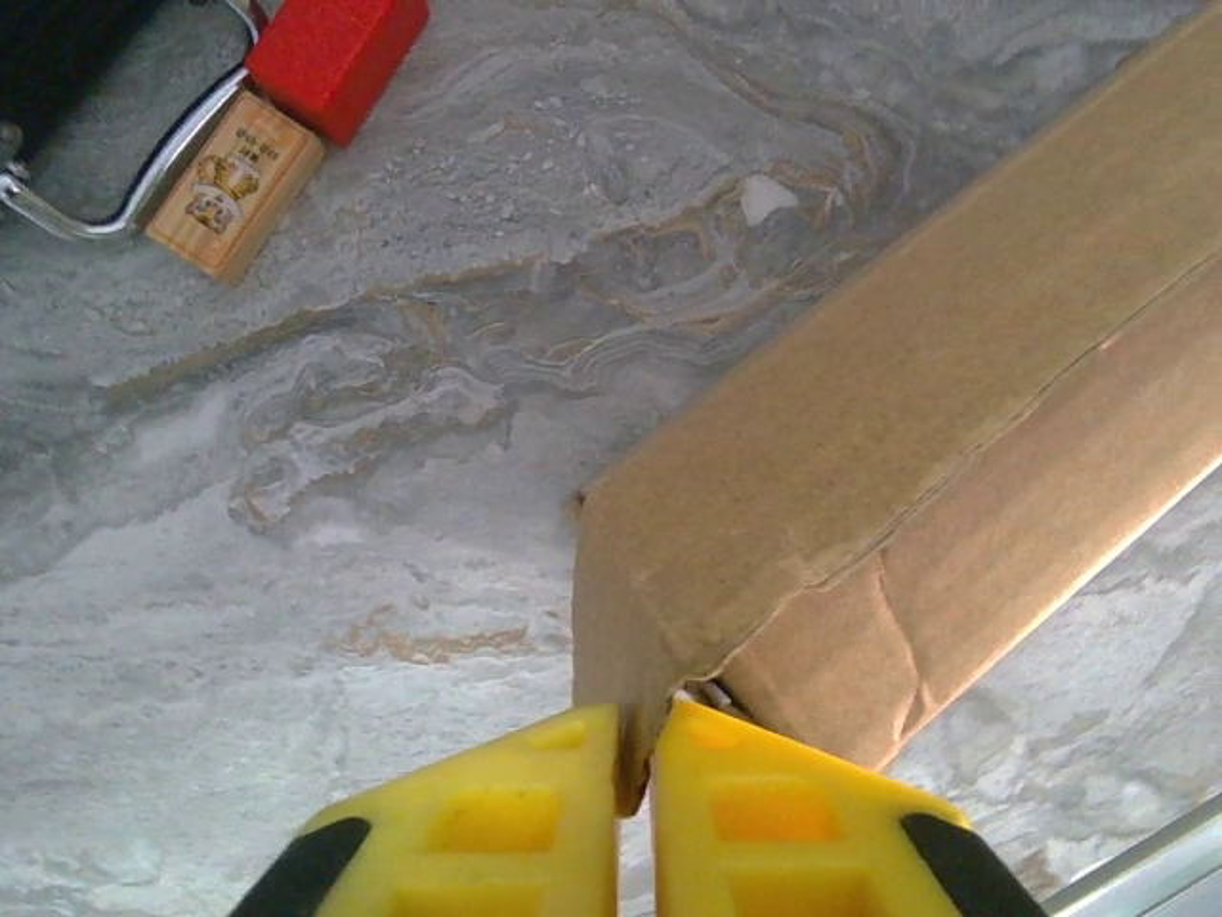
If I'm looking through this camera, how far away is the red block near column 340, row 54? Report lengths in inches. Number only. 9.5
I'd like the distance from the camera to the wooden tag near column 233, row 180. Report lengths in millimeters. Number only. 251
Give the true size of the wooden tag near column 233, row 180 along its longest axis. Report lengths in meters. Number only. 0.060
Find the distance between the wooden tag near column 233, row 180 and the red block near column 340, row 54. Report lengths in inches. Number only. 2.2
